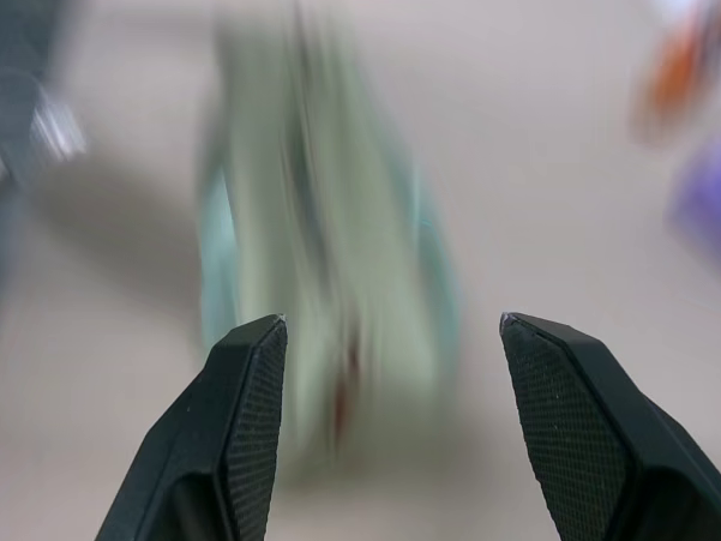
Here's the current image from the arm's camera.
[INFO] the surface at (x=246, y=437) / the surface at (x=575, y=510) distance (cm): 5.1
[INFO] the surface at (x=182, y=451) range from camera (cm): 6.1
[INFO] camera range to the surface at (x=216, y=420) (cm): 6.5
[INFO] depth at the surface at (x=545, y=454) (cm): 8.2
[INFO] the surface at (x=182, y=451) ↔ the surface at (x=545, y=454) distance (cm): 6.0
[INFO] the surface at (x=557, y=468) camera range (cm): 7.8
